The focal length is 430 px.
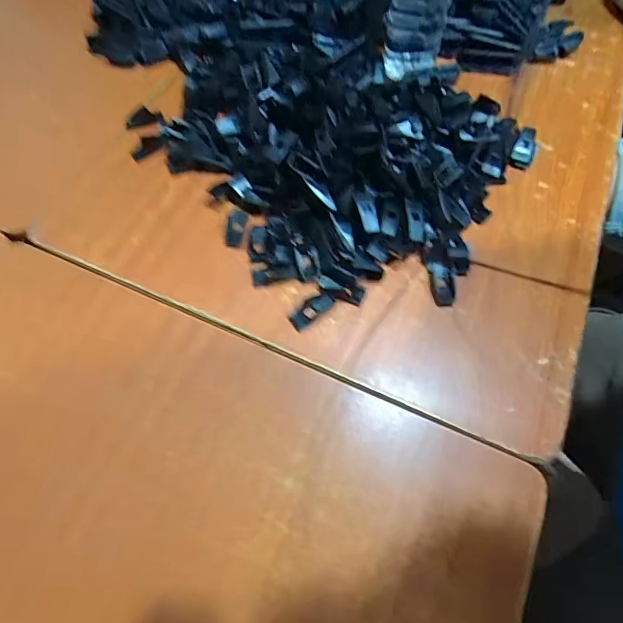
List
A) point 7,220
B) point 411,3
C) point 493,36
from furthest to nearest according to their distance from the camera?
point 493,36 > point 411,3 > point 7,220

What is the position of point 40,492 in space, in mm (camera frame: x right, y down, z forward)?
(-200, 133, 317)

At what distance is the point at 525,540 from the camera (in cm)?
29.1

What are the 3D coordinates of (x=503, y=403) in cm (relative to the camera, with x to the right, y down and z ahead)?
(15.0, 7.1, 33.4)

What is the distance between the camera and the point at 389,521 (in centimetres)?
30.0

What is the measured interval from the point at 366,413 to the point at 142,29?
0.543 metres

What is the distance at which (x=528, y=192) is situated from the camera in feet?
1.452

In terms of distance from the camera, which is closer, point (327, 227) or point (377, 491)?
point (377, 491)

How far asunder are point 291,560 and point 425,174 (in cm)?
35.1

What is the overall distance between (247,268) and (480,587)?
298 mm

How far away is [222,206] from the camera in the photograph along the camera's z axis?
425 mm

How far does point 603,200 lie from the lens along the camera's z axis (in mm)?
440

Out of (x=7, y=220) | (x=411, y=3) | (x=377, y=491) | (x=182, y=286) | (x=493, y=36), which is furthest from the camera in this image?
(x=493, y=36)

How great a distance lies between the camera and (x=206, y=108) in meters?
0.480

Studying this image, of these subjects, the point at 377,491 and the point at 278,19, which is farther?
the point at 278,19

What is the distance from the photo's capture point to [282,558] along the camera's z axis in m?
0.291

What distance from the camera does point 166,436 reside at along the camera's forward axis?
331mm

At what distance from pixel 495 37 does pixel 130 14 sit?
464 millimetres

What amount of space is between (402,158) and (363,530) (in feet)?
1.062

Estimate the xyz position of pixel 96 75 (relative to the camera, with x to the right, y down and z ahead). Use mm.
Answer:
(-272, -300, 545)

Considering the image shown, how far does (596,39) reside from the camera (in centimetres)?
56.8

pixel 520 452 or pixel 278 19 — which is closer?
pixel 520 452

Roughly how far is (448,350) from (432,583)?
6.60 inches
